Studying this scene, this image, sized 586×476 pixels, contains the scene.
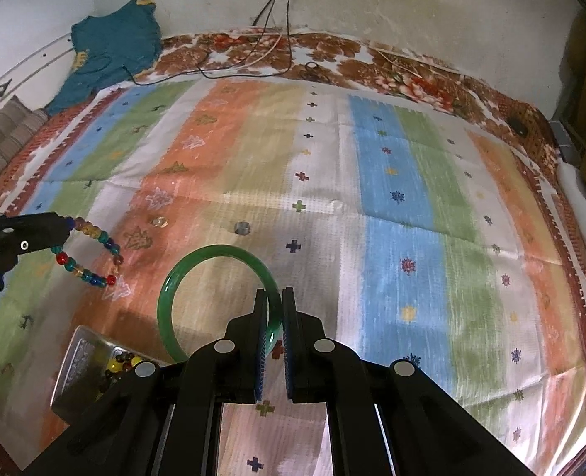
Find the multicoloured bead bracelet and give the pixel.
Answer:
(91,252)

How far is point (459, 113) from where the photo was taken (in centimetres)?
57.6

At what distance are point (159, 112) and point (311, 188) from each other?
0.38m

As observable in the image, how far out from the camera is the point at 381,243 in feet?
0.97

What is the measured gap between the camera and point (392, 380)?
0.209 feet

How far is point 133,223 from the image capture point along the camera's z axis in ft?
0.93

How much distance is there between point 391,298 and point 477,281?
14.6cm

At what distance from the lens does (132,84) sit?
54.4 centimetres

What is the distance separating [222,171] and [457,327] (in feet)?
1.23

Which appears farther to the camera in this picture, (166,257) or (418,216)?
(418,216)

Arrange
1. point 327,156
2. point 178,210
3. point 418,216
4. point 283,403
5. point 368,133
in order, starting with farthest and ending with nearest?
1. point 368,133
2. point 327,156
3. point 418,216
4. point 178,210
5. point 283,403

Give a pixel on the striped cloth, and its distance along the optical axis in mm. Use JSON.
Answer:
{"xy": [404, 181], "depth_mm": 367}

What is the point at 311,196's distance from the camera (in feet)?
1.07

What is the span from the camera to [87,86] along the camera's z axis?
19.73 inches

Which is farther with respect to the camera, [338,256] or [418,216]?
[418,216]

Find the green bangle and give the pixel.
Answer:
(176, 279)

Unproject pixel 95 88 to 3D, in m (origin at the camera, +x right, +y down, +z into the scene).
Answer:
(-0.615, -0.475, 0.515)

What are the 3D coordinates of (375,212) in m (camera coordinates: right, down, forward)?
(0.109, -0.033, 0.324)

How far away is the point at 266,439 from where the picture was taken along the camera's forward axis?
6.49 inches
